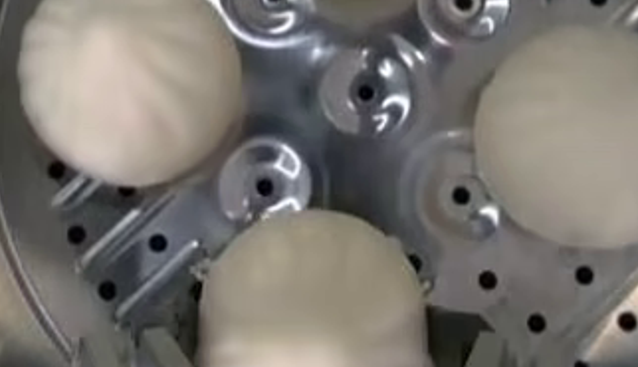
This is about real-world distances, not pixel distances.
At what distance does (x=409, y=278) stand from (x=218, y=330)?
0.221 ft

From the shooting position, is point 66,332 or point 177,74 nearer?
point 177,74

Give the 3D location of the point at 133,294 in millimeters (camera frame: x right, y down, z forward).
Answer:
(-67, 40, 234)

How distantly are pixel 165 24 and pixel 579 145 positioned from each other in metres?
0.134

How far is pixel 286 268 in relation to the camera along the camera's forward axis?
22.1 centimetres

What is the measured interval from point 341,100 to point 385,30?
3.1 centimetres

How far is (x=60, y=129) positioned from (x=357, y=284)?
0.357ft

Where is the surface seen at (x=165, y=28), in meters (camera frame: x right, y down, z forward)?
(-0.048, -0.048, 0.201)

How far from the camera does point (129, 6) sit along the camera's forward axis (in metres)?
0.199

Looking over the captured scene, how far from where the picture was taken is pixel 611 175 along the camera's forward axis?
0.206 meters

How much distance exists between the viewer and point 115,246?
235 millimetres

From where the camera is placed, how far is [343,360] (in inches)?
8.23

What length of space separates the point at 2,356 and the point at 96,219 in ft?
0.203

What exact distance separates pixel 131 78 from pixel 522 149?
126 mm

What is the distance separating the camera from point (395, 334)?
0.712 feet

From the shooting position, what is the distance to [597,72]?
8.12 inches

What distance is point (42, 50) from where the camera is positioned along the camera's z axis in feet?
0.659

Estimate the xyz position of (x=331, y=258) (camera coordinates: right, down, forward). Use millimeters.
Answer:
(4, 25, 224)

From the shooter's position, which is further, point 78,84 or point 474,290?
point 474,290

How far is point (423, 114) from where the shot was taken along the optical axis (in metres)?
0.245

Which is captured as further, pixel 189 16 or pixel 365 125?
pixel 365 125
